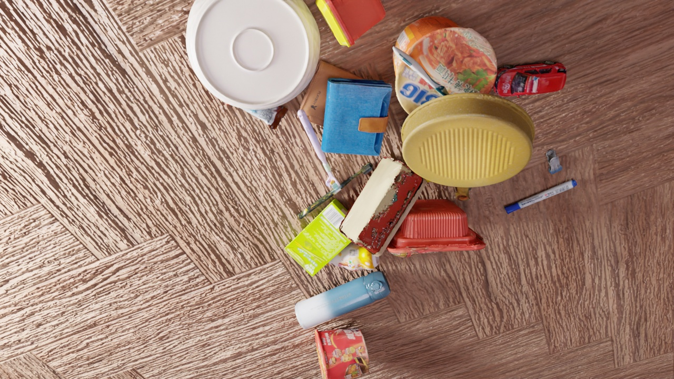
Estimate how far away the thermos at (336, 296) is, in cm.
108.5
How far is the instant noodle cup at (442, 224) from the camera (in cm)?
92.8
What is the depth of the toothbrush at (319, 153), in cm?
86.2
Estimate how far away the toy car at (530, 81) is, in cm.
81.5
